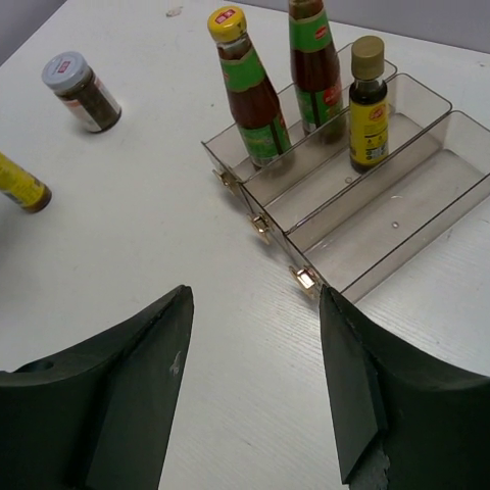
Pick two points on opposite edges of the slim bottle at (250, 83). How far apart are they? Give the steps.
True size: about 4.2 cm
Edge pixels: (227, 93), (267, 77)
Size in the image = sqrt((267 - 227)^2 + (93 - 77)^2) = 43 px
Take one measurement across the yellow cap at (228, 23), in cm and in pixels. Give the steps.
True size: about 3.0 cm
Edge pixels: (210, 29), (244, 18)
Size in the image = sqrt((244 - 210)^2 + (29 - 18)^2) = 36 px
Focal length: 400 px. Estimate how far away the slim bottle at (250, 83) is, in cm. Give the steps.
Depth = focal length * true size / size in the image = 400 * 4.2 / 43 = 39.1 cm
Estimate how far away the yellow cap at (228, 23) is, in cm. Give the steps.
Depth = focal length * true size / size in the image = 400 * 3.0 / 36 = 33.3 cm
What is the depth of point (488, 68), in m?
0.50
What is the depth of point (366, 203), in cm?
44.6
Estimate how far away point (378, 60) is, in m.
0.34
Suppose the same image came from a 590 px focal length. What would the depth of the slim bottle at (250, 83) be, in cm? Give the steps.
Depth = focal length * true size / size in the image = 590 * 4.2 / 43 = 57.6 cm
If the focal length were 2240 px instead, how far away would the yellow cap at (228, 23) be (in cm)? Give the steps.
Depth = focal length * true size / size in the image = 2240 * 3.0 / 36 = 186.7 cm
